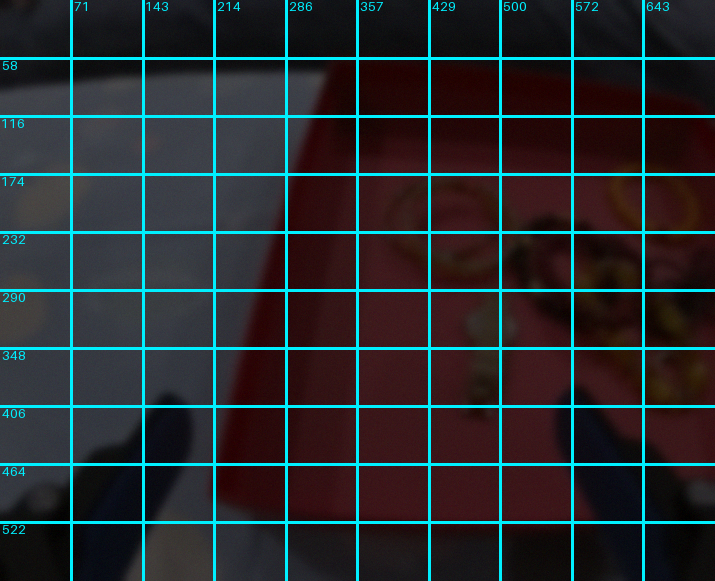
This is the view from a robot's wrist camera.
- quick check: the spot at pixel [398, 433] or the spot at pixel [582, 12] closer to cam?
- Going with the spot at pixel [398, 433].
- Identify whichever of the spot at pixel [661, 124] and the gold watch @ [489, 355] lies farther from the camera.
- The farther one is the spot at pixel [661, 124].
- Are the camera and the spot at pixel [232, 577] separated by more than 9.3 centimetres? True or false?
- true
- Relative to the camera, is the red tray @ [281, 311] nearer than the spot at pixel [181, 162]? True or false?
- true
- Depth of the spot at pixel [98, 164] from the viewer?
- It's 30 centimetres away.
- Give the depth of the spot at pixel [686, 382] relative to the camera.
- Roughly 19 centimetres from the viewpoint.
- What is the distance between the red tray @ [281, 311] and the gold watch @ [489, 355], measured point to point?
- 9 centimetres
